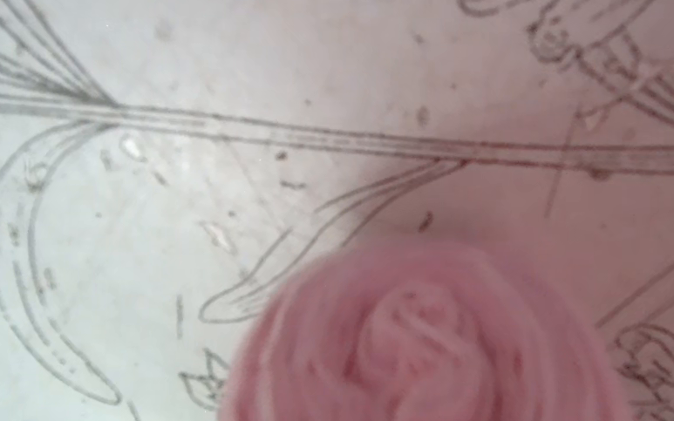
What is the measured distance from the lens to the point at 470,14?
6.8 centimetres

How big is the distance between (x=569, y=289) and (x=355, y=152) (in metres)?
0.035

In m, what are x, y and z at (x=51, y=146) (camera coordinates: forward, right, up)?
(0.088, -0.039, 0.008)

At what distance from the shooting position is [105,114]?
84 mm

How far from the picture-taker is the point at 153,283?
0.095 meters

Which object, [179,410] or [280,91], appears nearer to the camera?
[280,91]

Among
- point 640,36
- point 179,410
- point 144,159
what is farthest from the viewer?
point 179,410

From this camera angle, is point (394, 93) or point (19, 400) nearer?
point (394, 93)

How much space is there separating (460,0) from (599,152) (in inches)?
0.99

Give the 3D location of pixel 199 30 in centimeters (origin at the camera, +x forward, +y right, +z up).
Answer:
(7.6, -1.7, 2.1)

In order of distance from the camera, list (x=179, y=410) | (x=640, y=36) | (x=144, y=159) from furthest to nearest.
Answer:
(x=179, y=410), (x=144, y=159), (x=640, y=36)

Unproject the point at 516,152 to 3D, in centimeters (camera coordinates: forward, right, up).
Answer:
(7.4, 2.4, 0.7)

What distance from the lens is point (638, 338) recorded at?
82 millimetres

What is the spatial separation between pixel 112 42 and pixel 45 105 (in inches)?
0.55

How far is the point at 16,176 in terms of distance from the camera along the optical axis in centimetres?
9.2

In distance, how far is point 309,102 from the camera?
77 millimetres

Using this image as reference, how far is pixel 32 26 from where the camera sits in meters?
0.081

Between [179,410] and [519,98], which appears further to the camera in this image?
[179,410]

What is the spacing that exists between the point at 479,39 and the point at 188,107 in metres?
0.039

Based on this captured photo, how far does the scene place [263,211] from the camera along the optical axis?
3.36 inches

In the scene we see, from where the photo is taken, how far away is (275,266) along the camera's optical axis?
0.089 metres
